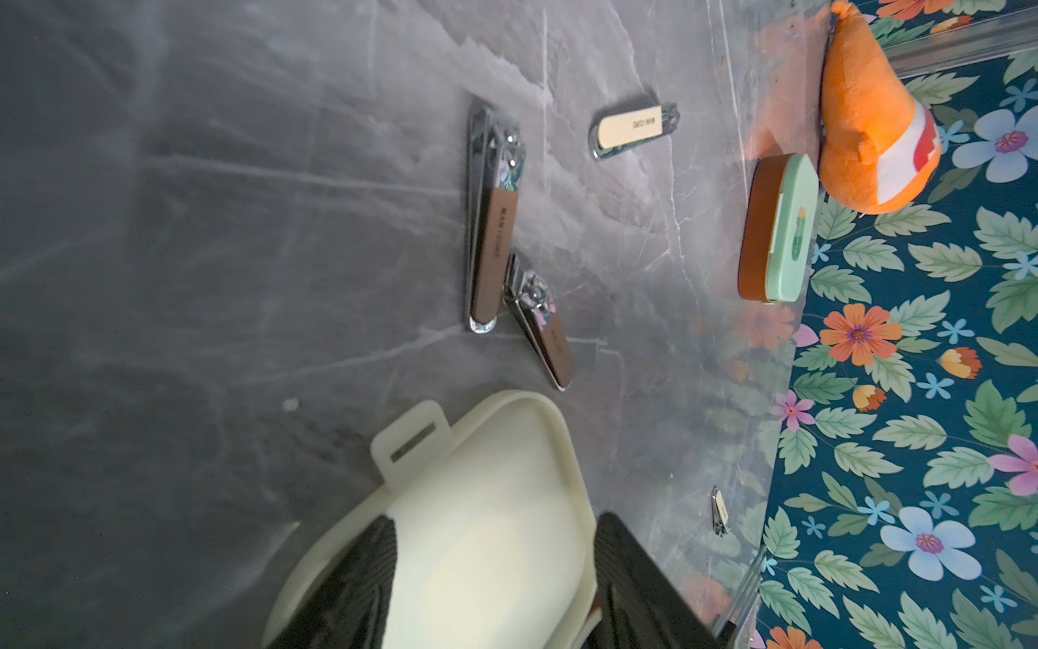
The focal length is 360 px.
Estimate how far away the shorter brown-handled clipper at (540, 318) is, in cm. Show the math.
Physical span ≈ 1.3 cm
Opposite edges: (522, 330), (556, 309)
Span in the image = √((556 − 522)² + (330 − 309)²) = 40 px
Depth = focal length × physical span / span in the image = 360 × 1.3 / 40 = 11.7 cm
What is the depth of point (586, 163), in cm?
14.1
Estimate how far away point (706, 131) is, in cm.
21.4
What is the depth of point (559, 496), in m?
0.157
